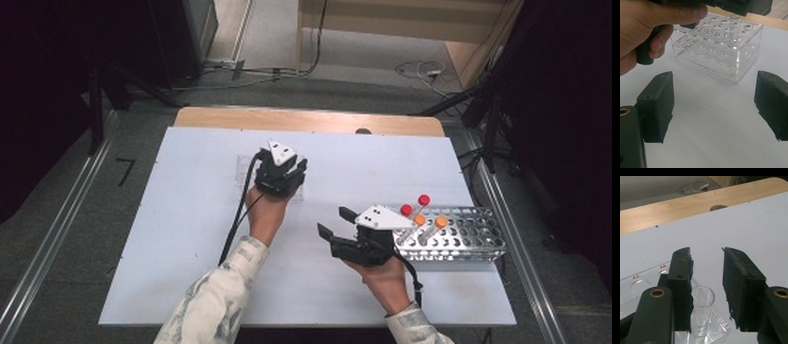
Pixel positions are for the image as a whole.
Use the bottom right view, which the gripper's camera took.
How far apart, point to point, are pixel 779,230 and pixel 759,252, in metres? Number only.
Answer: 0.076
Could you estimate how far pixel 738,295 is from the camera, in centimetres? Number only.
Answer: 8.1
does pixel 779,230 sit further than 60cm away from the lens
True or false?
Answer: false
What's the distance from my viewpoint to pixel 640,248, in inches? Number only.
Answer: 10.9
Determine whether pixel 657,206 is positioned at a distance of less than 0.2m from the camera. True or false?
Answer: false
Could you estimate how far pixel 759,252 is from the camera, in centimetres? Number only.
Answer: 30.0
